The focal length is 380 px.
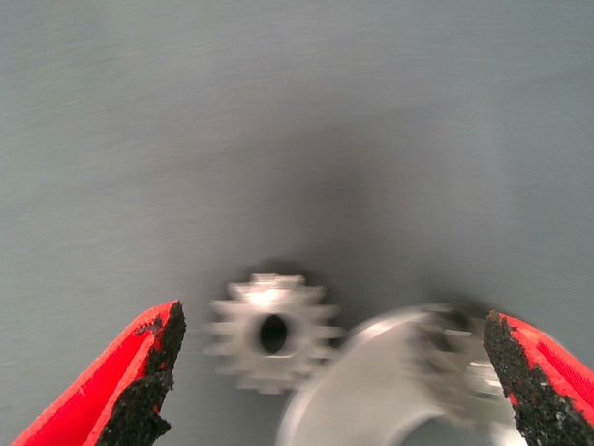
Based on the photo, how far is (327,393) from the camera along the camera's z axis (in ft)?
0.512

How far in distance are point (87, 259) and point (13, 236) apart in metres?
0.030

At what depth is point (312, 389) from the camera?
156 mm

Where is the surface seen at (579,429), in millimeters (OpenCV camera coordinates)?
(49, 36, 64)

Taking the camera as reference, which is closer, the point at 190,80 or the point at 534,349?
the point at 534,349

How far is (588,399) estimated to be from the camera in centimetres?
6.6

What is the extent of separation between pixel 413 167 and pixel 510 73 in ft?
0.181

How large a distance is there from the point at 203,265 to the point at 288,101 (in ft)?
0.241

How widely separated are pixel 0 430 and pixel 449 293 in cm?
19.7

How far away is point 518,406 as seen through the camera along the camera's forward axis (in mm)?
81

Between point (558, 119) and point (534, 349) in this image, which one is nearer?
point (534, 349)

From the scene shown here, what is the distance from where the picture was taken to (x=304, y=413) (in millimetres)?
157

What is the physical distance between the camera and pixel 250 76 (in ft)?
0.485

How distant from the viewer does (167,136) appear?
14.8cm

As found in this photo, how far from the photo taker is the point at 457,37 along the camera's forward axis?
0.151 meters

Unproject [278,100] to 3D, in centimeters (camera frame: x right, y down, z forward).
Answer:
(-0.7, -4.8, 14.9)

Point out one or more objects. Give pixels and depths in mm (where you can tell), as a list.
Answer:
- smaller gear (272, 333)
- plate (366, 405): 157 mm
